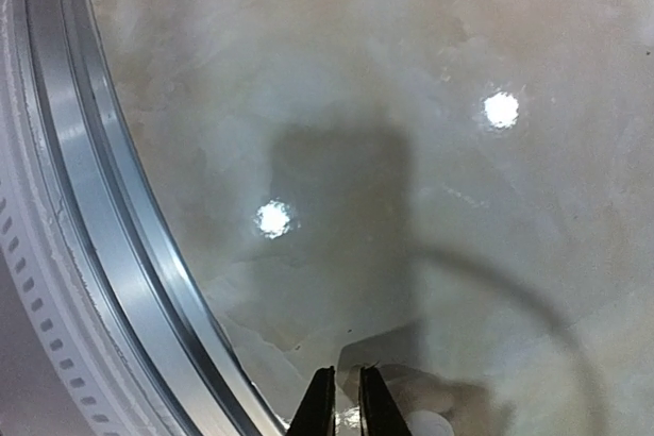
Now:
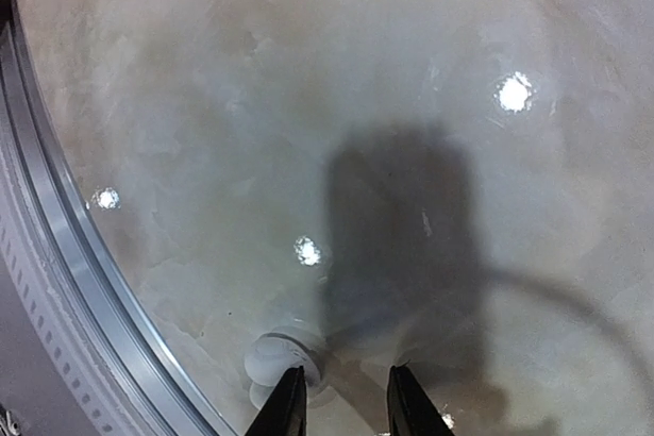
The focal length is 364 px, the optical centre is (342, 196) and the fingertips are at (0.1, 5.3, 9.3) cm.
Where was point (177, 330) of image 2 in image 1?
[257, 338]
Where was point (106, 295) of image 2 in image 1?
[148, 280]
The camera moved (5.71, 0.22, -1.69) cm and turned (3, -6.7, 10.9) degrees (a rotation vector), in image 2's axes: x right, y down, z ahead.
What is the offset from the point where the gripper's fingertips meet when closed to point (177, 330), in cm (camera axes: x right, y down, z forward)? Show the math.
Same point in image 1: (257, 338)
Lens distortion: too large to triangulate
Depth by eye ~ 12.0 cm
Right of the camera ~ -6.2 cm
Down from the camera ~ 5.0 cm
From the fingertips = (right, down, depth) - fingertips = (-6.2, 5.0, 12.0) - (0.1, 5.3, 9.3) = (-6.3, -0.3, 2.7) cm
If I closed now, would that point be between the fingertips? no
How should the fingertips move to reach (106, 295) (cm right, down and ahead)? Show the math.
Same point in image 1: (148, 280)
Lens distortion: too large to triangulate
Depth by eye ~ 13.3 cm
Right of the camera ~ -10.4 cm
Down from the camera ~ 4.3 cm
From the fingertips = (right, down, depth) - fingertips = (-10.4, 4.3, 13.3) - (0.1, 5.3, 9.3) = (-10.5, -1.0, 4.0) cm
If I closed now, would that point be between the fingertips? no
